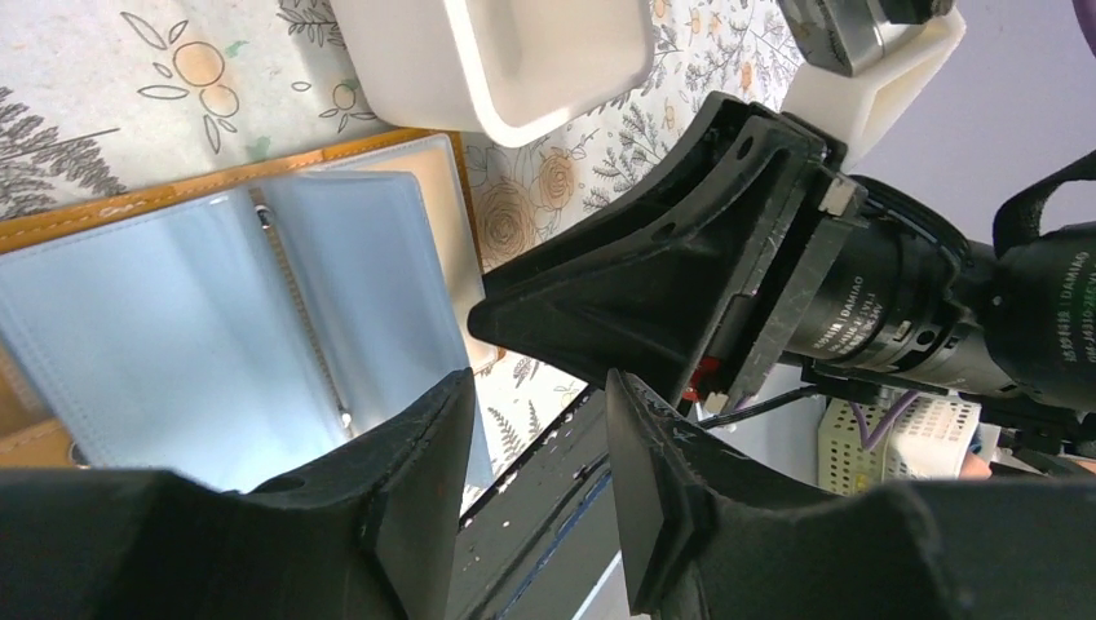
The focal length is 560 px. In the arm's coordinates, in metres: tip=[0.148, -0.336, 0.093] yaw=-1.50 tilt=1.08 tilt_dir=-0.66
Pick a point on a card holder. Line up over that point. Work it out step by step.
Card holder: pixel (169, 345)
Spot straight below the gripper: (365, 344)
Offset right in the picture ≈ -0.060 m
Offset up in the picture ≈ 0.009 m
Picture right, in the arm's axes = (cos(yaw), sin(yaw)) = (cos(-1.50), sin(-1.50)) = (0.071, -0.997)
Picture up, in the arm's axes = (-sin(yaw), cos(yaw)) = (0.997, 0.071)
Move = offset right × picture right + offset up × picture up = -0.060 × (0.071, -0.997) + 0.009 × (0.997, 0.071) = (0.005, 0.060) m
Target = tip + move = (0.148, -0.336) + (0.005, 0.060) = (0.153, -0.276) m
Length of the move = √(0.005² + 0.060²) = 0.060 m
Already lined up (within 0.02 m)? 0.060 ≥ 0.02, so no
